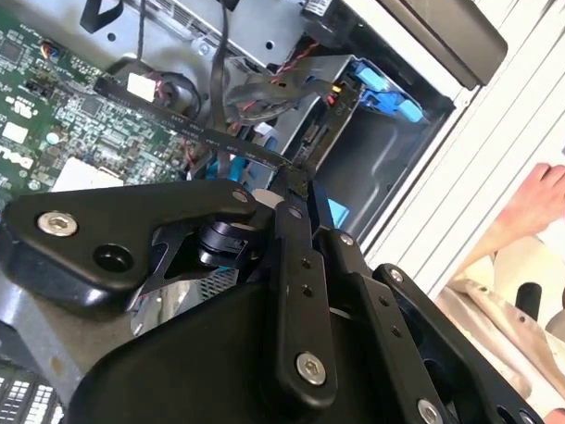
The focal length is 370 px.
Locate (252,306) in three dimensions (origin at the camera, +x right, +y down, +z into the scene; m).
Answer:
(-0.007, 0.021, 0.082)

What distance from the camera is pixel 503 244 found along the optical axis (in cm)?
63.2

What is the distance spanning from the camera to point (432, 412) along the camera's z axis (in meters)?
0.066

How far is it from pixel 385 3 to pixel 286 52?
78mm

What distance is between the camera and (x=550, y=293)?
2.940ft

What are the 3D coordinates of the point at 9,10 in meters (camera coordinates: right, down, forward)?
(-0.190, -0.140, 0.253)

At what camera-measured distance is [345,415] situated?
0.066 metres

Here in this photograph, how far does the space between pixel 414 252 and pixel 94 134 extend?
15.07 inches

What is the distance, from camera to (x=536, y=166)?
60.8 centimetres

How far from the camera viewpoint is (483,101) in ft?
1.357

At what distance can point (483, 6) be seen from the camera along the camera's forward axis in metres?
0.372

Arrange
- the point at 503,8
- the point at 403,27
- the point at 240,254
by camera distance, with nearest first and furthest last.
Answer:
the point at 240,254, the point at 403,27, the point at 503,8

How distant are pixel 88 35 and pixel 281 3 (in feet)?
0.511

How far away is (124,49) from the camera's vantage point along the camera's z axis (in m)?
0.286

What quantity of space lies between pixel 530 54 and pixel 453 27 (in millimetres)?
308

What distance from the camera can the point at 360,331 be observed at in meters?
0.087

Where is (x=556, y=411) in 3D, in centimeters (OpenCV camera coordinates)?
(45.6, 33.3, 60.4)

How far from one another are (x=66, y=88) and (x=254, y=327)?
0.277 meters

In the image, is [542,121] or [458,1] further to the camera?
[542,121]

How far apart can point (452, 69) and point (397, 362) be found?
0.175 m

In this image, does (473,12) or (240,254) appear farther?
(473,12)

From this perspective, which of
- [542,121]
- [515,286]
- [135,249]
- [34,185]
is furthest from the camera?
[515,286]

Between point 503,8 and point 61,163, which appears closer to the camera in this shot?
point 61,163
